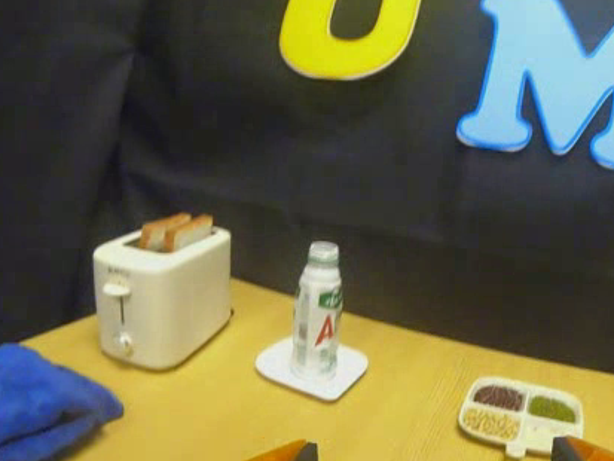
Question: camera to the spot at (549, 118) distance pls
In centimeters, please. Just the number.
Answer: 62.7

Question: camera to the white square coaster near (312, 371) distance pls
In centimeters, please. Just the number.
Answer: 62.7

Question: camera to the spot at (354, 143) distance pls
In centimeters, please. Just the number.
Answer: 80.2

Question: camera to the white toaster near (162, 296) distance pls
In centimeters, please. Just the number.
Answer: 60.3

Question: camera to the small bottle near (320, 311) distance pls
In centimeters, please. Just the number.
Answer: 60.4

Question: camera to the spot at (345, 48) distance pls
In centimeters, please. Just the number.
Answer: 79.0

